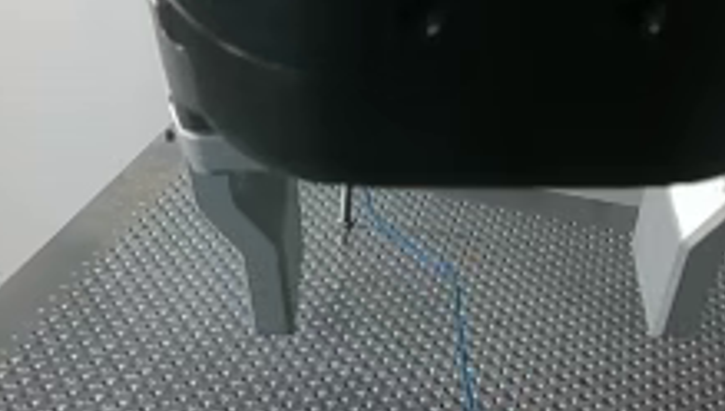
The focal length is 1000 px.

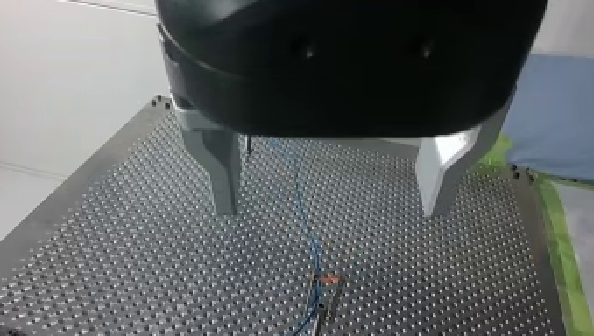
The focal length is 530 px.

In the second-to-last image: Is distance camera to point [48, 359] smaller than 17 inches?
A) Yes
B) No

B

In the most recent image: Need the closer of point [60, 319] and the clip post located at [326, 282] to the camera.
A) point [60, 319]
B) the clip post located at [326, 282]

A

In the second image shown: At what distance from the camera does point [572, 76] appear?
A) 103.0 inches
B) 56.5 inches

B

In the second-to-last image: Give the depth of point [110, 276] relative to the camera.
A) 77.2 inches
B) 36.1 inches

B

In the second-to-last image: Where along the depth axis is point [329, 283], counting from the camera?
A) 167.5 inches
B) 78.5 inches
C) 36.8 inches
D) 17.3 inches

C

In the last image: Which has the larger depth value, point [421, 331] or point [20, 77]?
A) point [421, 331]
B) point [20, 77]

B

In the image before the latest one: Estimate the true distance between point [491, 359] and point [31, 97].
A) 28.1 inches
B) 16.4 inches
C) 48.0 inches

C

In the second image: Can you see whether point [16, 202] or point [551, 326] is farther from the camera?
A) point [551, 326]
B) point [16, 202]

B

